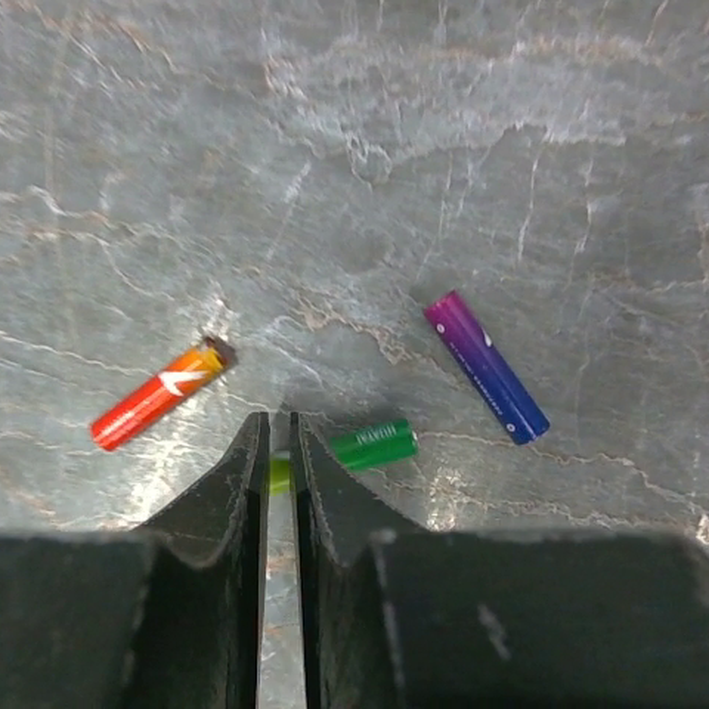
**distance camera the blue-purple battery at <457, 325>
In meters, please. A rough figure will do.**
0.15 meters or so.

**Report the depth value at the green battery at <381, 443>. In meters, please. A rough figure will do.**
Estimated at 0.15 meters.

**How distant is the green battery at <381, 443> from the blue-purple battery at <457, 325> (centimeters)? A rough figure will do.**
Around 4 centimeters, point to point.

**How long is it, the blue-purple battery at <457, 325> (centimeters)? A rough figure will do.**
Probably 4 centimeters.

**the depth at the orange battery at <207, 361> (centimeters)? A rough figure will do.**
Estimated at 16 centimeters.

